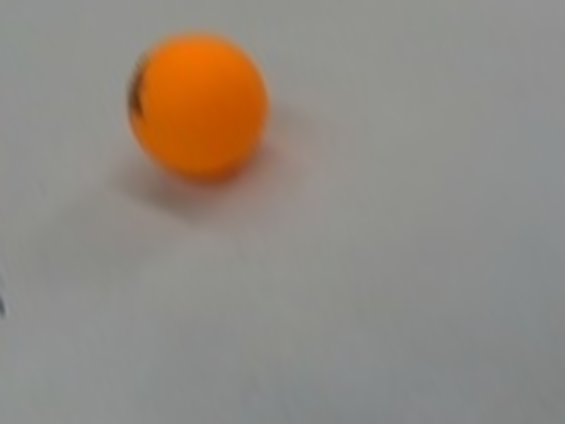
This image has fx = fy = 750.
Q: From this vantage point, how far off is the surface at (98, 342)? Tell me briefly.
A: Around 18.2 cm.
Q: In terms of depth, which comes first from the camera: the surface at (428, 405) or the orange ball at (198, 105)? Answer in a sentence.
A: The surface at (428, 405) is nearer.
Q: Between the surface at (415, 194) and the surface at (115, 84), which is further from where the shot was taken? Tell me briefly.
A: Farther: the surface at (115, 84)
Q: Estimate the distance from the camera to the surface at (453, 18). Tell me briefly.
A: Roughly 28.3 cm from the viewpoint.
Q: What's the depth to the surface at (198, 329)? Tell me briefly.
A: Approximately 18.1 cm.
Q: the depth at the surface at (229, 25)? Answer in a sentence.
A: It's about 30.0 cm away.
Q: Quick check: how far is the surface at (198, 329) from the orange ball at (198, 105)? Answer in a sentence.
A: They're about 6.1 cm apart.
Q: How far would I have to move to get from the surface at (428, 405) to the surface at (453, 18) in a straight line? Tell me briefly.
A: 17.3 cm or so.
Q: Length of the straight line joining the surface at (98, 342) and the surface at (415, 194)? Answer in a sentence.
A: The distance is about 9.2 cm.
